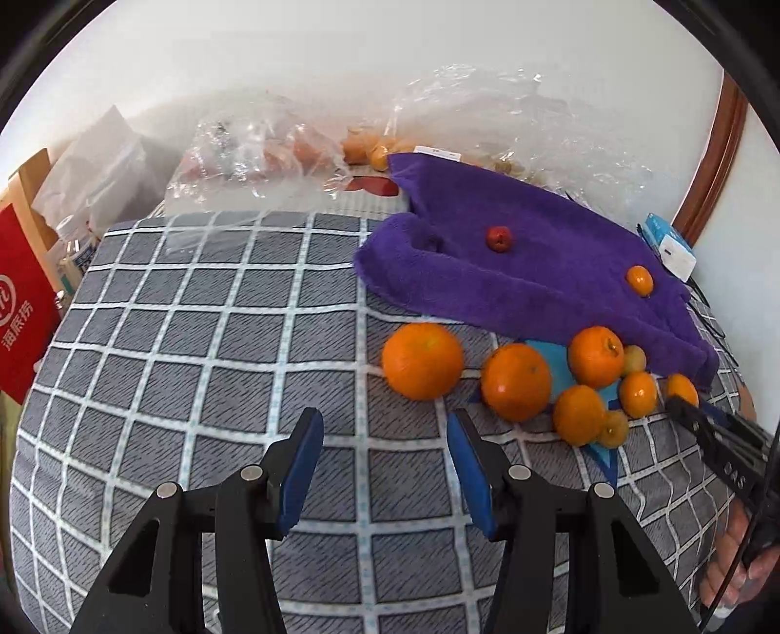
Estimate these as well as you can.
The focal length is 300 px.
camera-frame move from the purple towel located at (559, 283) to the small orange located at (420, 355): 132mm to the left, 55mm down and 87mm back
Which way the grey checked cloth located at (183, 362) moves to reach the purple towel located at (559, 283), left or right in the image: right.
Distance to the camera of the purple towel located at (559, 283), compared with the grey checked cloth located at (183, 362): farther.
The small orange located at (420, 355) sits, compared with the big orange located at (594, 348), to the left in the photo.
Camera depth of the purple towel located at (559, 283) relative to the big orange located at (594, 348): farther.
